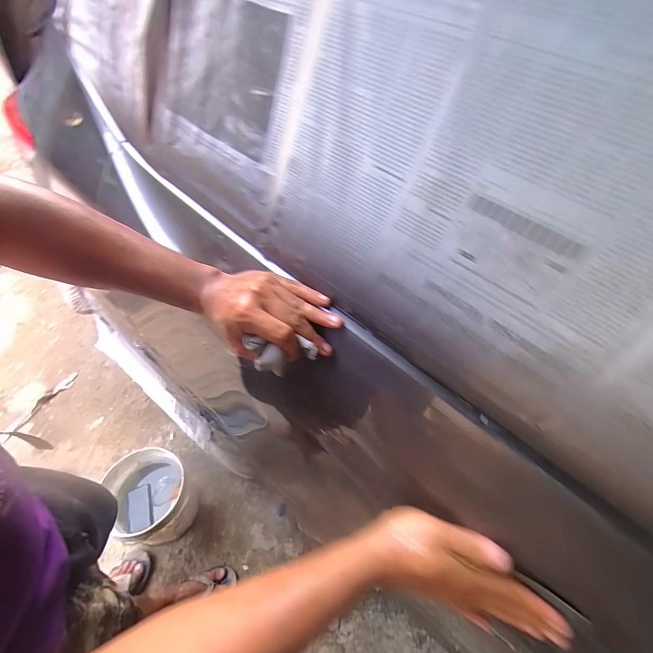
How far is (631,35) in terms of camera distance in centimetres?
18.5

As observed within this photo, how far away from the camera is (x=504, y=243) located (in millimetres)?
251

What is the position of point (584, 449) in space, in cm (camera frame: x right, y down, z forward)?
(20.5, 9.8, 26.0)

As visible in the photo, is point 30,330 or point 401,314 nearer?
point 401,314

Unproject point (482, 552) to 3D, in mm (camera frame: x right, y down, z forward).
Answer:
(145, 211, 306)

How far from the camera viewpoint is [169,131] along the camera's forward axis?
0.450 metres

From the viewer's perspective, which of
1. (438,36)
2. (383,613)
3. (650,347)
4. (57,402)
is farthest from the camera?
(57,402)

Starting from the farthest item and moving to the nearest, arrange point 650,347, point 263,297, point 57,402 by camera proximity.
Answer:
point 57,402
point 263,297
point 650,347

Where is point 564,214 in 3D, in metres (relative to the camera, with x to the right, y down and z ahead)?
(0.163, -0.077, 0.225)

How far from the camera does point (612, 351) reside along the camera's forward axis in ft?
0.749

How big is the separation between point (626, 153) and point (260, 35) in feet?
1.081

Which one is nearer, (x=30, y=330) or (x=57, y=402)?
(x=57, y=402)

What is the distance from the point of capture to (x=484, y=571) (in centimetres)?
30.7

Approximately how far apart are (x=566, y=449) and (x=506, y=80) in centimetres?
28.2

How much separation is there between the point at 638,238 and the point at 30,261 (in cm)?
52.3

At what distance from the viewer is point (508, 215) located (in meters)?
0.244

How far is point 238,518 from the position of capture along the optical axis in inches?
46.15

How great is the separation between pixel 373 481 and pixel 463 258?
20.09 inches

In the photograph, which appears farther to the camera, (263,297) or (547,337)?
(263,297)

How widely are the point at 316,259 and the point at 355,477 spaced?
0.476m

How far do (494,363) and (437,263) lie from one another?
0.098 m

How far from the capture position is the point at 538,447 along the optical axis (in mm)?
285

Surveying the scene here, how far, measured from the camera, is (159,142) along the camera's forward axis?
0.472 metres
